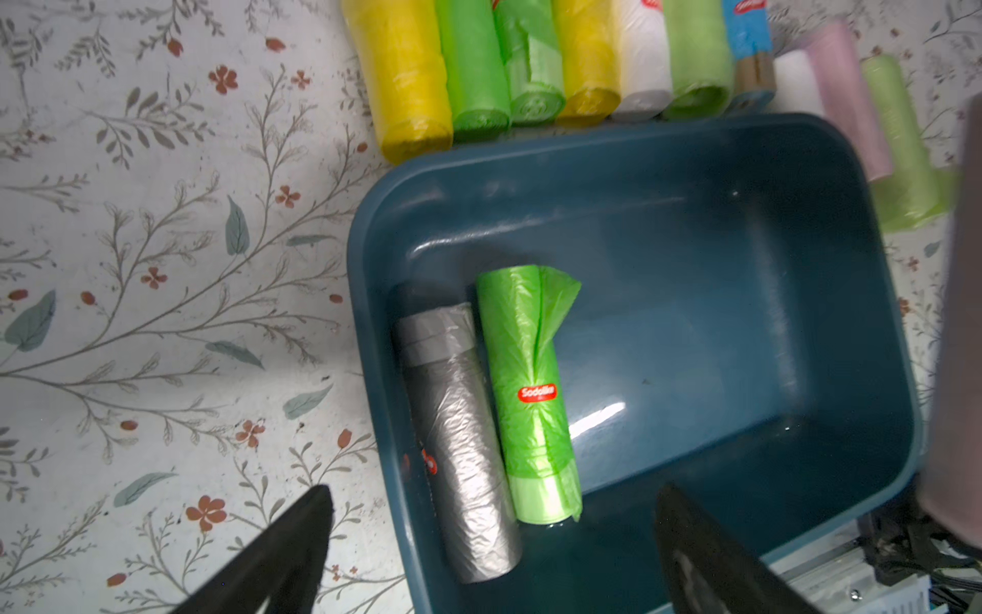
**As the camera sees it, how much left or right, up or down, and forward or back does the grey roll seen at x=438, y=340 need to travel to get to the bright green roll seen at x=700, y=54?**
Right by 0.183 meters; up by 0.190 meters; forward by 0.056 meters.

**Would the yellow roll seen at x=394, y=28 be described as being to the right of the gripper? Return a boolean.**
False

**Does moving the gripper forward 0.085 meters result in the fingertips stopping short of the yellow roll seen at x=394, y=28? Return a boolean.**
True

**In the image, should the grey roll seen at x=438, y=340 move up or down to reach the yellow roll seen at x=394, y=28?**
Up.

